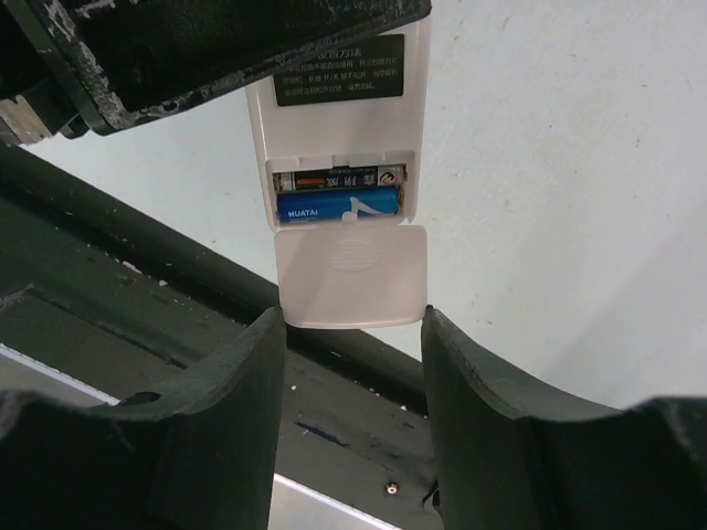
Q: Which of the dark battery @ (337, 178) and point (639, 286) is the camera farther from?
A: point (639, 286)
Q: depth from camera for point (431, 228)
[cm]
A: 30.2
Q: Need the farther of point (551, 204) and the bright blue battery @ (337, 205) from the camera.
A: point (551, 204)
Q: the depth at the battery cover @ (351, 271), in cm?
A: 14.5
Q: What is the depth value of point (492, 509), in cm?
A: 7.5
Q: Ranking point (203, 509) and point (117, 387) by distance from the camera, which comes out farther?
A: point (117, 387)
